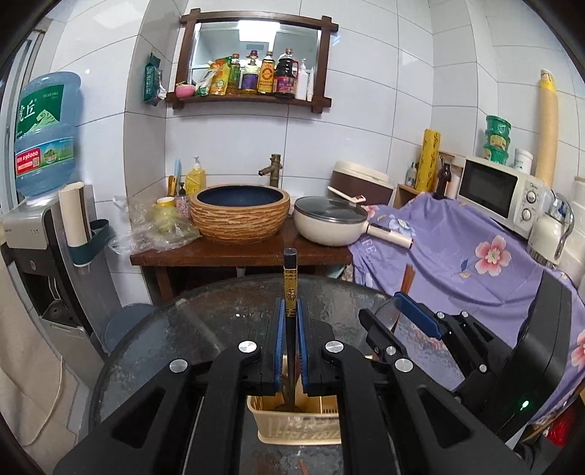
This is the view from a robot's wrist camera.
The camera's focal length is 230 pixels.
Operator: Depth estimate for the spot at (467,366), please. Answer in m. Answer in JSON.
Robot: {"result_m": 0.11}
Operator: The spot at (257,285): less than 1 metre from camera? Answer in JSON.
Robot: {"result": true}
Operator: What depth does the camera see the spot at (269,217) at? Answer in m. Answer in JSON.
Robot: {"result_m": 0.73}
Operator: Determine whether the spot at (266,209) is located at a distance greater than 0.9 metres from the camera. Answer in JSON.
Robot: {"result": false}
Operator: I want to know how far the spot at (420,286) is from the camera. Answer in m. Answer in JSON.
Robot: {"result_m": 0.71}
